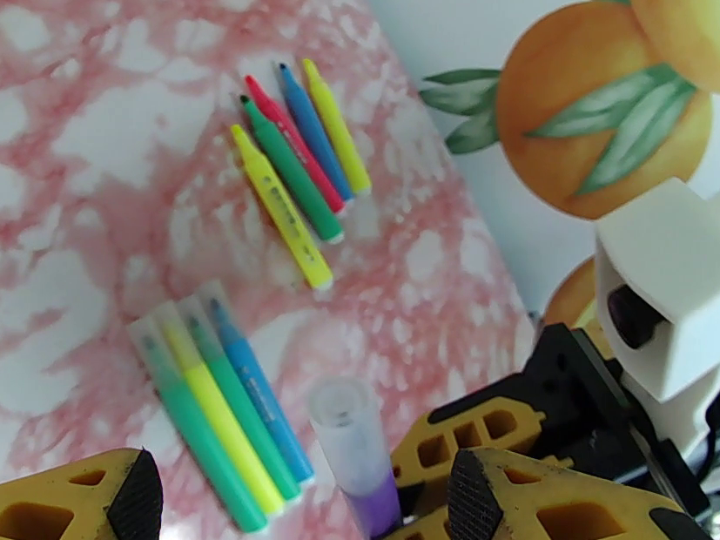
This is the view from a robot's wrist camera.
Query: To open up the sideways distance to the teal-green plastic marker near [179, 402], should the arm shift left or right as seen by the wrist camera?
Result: right
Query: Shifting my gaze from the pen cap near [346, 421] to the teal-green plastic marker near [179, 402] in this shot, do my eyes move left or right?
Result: left
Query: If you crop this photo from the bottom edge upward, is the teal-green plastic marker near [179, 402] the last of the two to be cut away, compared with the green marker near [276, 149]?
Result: no
